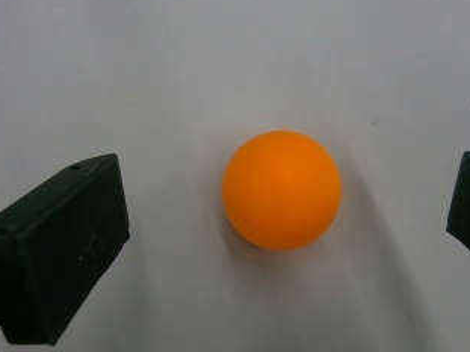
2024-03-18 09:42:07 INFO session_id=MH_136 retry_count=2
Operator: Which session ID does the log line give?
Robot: The session ID is MH_136.
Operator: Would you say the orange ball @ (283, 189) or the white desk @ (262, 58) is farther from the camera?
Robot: The white desk
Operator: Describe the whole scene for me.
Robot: A smooth, bright orange ball rests on a plain light grey surface, with soft shadows around it. A black gripper finger shows at the left edge, and part of another shows at the right edge. Nothing else stands out on the surface.
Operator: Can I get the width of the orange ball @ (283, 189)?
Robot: Roughly 3.9 cm
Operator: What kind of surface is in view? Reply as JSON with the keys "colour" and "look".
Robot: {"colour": "light grey", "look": "plain and smooth"}
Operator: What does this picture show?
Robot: A plain orange ball sits on a pale grey surface, with black gripper fingers at the left and right edges.
